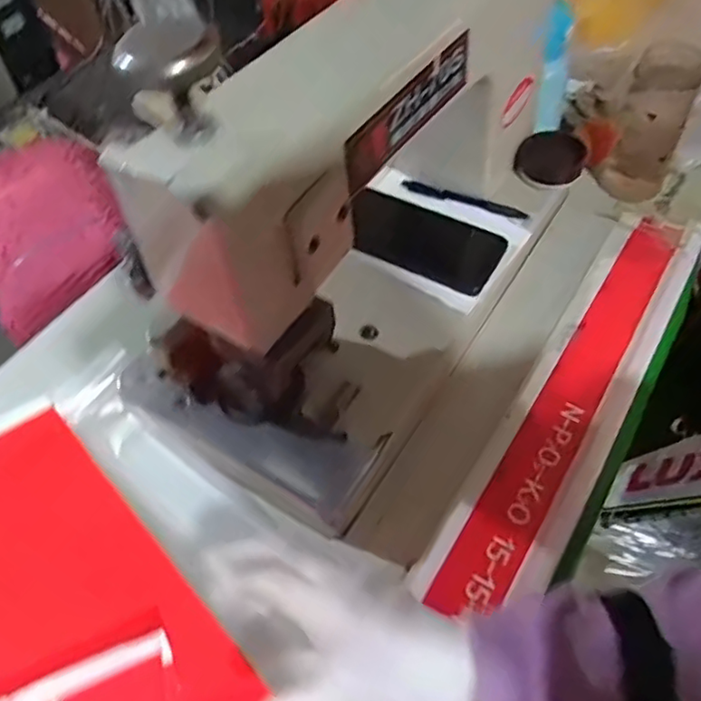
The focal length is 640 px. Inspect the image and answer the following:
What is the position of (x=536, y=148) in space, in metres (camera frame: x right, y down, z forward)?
(0.186, -0.201, 0.636)

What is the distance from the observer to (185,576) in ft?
1.572

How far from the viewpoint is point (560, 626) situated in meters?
0.346

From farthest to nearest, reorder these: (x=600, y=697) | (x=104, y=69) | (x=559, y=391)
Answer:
(x=104, y=69) → (x=559, y=391) → (x=600, y=697)

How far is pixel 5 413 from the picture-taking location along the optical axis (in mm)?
586

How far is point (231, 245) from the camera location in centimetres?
34.4

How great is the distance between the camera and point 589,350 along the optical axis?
1.898ft

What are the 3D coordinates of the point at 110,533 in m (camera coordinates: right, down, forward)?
(-0.192, 0.147, 0.510)

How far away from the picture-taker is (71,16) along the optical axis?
1712 millimetres

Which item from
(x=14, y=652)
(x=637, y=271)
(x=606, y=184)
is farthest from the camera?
(x=606, y=184)

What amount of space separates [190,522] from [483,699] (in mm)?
291

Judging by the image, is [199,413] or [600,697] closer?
[600,697]

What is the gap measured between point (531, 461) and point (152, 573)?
0.312 metres

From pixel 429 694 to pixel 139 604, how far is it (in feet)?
0.769

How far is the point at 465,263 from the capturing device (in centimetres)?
59.8

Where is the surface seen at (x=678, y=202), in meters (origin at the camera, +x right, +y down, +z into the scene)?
(0.378, -0.171, 0.734)

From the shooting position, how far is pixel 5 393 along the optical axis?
1.939 ft

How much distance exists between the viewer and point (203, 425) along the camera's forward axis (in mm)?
526

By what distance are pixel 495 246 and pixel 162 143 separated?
0.337m

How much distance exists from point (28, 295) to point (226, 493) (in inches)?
23.14

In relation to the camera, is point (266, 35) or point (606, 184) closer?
point (606, 184)

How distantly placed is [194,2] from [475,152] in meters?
1.035

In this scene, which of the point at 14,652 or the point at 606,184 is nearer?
the point at 14,652
